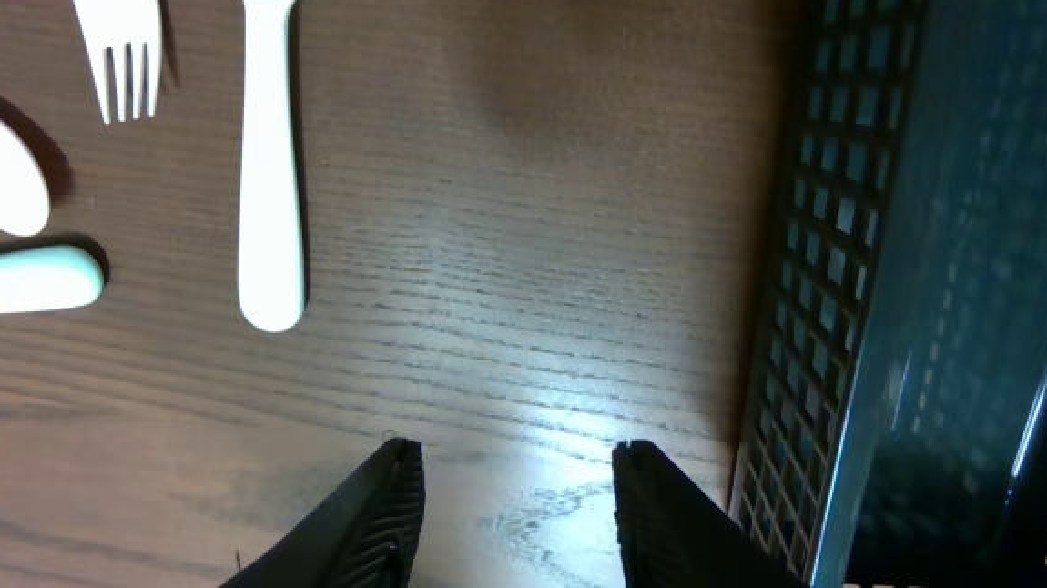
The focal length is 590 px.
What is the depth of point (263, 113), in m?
0.183
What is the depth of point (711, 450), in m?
0.218
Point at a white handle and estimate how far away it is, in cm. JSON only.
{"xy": [39, 279], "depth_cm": 20.0}
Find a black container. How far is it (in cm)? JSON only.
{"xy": [916, 443], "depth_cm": 20.9}
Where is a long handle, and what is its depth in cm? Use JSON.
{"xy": [270, 244], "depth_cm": 19.5}
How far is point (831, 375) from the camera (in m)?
0.133
